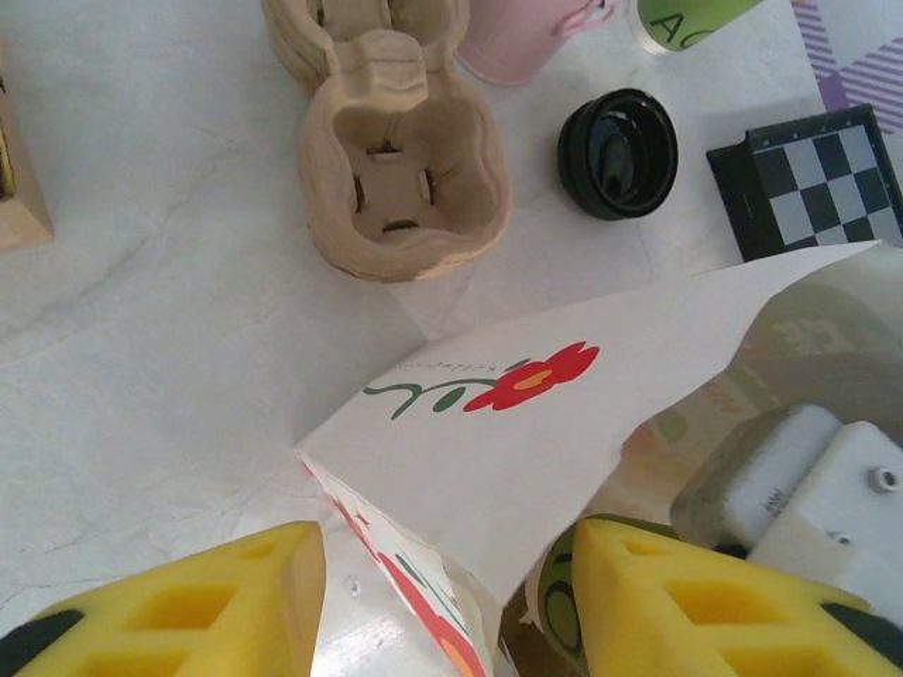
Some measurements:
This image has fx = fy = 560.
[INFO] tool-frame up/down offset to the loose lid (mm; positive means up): +16
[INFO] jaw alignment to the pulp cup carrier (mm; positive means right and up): -24, +20
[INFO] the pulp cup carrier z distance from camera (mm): 325
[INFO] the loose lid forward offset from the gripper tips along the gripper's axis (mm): 362
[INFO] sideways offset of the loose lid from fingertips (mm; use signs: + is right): +129
